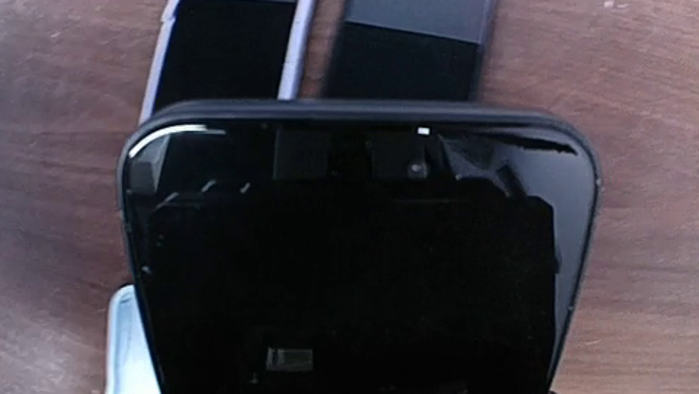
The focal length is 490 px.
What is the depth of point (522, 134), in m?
0.07
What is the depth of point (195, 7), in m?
0.25
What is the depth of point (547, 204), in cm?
7.4
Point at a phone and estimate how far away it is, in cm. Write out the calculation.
Pixel: (420, 7)
Opposite edges: (347, 6), (488, 39)
Size in pixels = √((488 − 347)² + (39 − 6)²) = 145 px
True size ≈ 7.2 cm
Depth = focal length × true size / size in pixels = 490 × 7.2 / 145 = 24.3 cm
